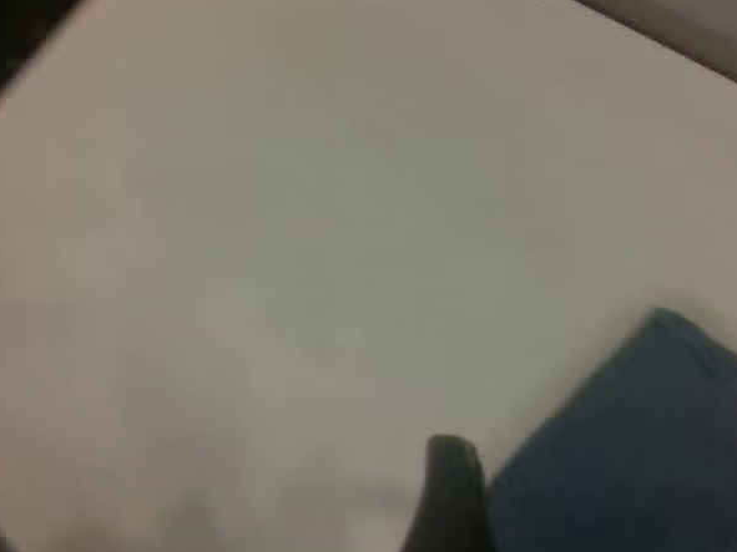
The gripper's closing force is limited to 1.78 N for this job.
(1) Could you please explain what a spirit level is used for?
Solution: A spirit level is used to check whether a surface is perfectly horizontal or vertical.
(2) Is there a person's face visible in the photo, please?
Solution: No, there is no face visible in the photo.
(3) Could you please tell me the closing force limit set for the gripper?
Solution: 1.78 N
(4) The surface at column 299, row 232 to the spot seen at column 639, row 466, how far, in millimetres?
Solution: ~267 mm.
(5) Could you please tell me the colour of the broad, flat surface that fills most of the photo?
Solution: Pale greyish beige
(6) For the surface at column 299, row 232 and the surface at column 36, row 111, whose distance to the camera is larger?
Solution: The surface at column 36, row 111.
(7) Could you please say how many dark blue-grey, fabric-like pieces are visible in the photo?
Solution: There is one dark blue-grey, fabric-like piece.
